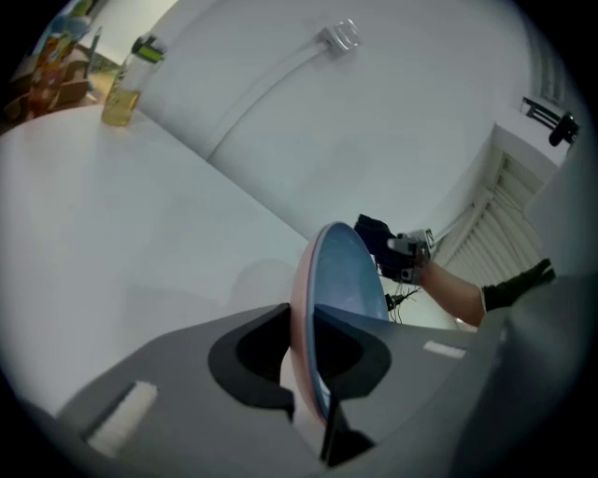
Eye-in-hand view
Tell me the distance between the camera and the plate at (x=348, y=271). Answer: 17.2 cm
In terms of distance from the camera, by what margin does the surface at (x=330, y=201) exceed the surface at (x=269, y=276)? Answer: 28.9 cm
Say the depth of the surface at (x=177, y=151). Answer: 23.9 cm
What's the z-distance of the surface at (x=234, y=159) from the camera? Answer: 37.4 cm
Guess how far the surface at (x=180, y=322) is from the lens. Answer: 11.1 cm
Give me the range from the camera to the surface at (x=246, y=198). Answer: 38.0 cm
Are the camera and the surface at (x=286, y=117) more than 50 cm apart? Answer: no
